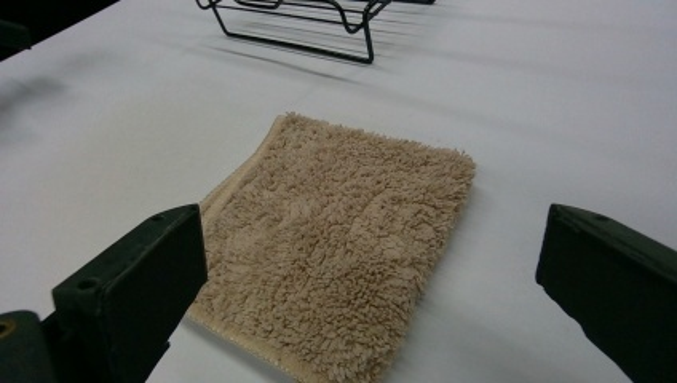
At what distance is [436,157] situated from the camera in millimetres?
184

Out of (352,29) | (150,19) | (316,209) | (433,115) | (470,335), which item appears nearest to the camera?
(470,335)

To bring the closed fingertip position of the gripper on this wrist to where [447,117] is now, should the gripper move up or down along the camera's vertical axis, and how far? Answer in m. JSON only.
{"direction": "up", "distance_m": 0.054}

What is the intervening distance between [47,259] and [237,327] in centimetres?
15.6

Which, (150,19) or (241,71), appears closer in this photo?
(241,71)

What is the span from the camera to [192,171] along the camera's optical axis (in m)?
0.243

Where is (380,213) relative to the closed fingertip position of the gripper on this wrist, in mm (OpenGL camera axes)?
(12, -4, -57)

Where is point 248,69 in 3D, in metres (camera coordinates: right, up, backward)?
(-0.083, 0.113, -0.322)

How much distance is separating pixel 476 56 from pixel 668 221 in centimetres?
16.1

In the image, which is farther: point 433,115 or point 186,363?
point 433,115

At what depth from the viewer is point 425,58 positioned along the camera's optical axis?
26.9cm

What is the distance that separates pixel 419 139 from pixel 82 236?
8.85 inches

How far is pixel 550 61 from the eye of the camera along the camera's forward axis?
234mm

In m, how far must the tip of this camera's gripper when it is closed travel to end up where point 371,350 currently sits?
0.060

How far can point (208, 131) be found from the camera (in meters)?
0.270

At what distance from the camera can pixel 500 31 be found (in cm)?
27.1

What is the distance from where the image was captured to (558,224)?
0.079 m

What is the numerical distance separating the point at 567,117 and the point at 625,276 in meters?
0.167

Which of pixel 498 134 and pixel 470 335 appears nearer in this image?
pixel 470 335

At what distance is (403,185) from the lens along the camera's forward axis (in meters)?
0.177

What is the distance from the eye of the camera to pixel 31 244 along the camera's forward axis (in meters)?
0.230

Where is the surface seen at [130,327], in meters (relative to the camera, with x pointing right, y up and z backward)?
(-0.038, -0.025, -0.062)

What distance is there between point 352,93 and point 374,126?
46 mm

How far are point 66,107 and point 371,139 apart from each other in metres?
0.345

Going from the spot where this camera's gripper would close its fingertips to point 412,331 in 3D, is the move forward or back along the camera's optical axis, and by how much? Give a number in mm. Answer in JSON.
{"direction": "forward", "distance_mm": 30}

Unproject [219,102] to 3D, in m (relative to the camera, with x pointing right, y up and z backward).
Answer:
(-0.100, 0.075, -0.294)

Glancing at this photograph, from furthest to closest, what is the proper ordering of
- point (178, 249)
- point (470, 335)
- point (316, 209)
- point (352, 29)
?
point (352, 29) → point (316, 209) → point (470, 335) → point (178, 249)
